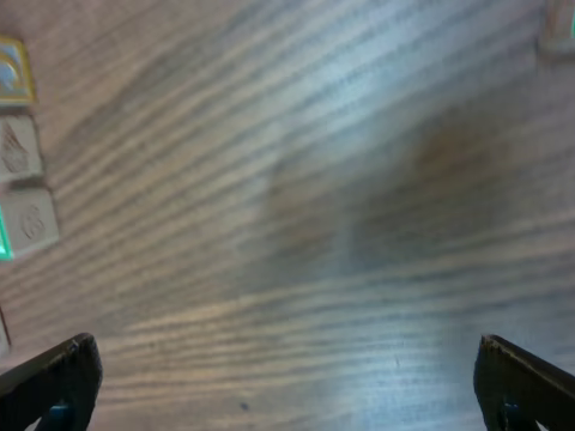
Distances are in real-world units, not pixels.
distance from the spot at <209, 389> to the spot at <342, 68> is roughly 17.9 cm
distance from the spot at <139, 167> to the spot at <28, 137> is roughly 6.3 cm
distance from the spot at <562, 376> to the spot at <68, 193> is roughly 21.9 cm
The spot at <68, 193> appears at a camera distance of 20.6 cm.
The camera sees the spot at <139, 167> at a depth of 18.9 cm.
